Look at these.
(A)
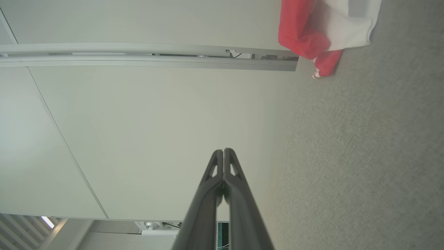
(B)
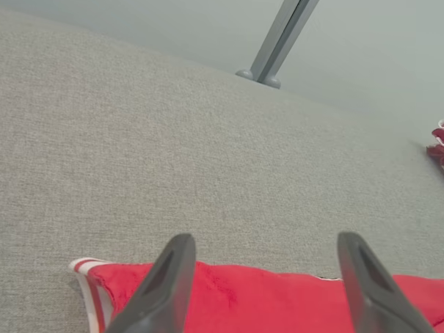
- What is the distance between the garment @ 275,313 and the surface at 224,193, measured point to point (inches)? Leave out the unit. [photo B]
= 4.2
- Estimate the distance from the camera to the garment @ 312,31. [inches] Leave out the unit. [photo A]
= 7.8
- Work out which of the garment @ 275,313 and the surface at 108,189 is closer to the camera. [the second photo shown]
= garment @ 275,313
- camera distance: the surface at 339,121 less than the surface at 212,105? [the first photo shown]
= Yes.
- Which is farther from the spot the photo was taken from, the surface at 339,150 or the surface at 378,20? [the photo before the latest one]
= surface at 339,150
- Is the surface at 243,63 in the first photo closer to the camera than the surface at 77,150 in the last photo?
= No.
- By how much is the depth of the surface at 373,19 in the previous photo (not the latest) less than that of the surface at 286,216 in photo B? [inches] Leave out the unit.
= 5.7
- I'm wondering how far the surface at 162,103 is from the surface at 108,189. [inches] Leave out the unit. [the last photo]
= 4.8
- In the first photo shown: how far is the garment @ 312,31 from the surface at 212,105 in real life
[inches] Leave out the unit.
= 20.0
